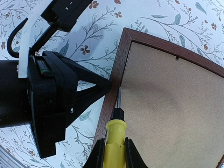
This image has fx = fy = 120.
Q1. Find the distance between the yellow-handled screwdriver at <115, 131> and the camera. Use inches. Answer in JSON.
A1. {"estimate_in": 3.8}

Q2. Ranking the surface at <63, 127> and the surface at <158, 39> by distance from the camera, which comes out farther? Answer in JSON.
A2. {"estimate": "surface at <158, 39>"}

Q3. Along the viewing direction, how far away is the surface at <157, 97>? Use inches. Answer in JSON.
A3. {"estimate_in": 6.4}

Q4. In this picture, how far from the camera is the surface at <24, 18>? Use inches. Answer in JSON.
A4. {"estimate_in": 6.6}

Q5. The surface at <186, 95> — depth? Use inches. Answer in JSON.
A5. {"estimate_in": 6.4}

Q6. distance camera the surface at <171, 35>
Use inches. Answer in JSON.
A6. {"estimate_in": 6.5}

